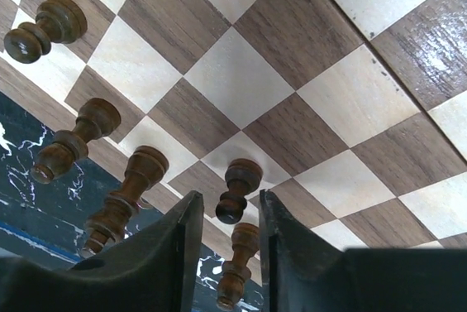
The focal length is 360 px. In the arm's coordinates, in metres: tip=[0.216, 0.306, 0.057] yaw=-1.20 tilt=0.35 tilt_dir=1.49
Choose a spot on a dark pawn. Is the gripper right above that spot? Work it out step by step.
Dark pawn: at (58, 27)
Spot straight below the gripper: (228, 198)
Error right in the picture: about -0.061 m
Error up in the picture: about 0.064 m
Picture right, in the arm's axes = (cos(yaw), sin(yaw)) = (cos(-1.20), sin(-1.20)) = (0.362, -0.932)
Picture up, in the arm's axes = (-sin(yaw), cos(yaw)) = (0.932, 0.362)
Move = error right * picture right + error up * picture up = -0.061 * (0.362, -0.932) + 0.064 * (0.932, 0.362) = (0.038, 0.080) m
Target = tip + move = (0.216, 0.306) + (0.038, 0.080) = (0.254, 0.386) m
Distance to move = sqrt(0.038^2 + 0.080^2) = 0.089 m
Lined up (within 0.02 m)? 0.089 >= 0.02, so no
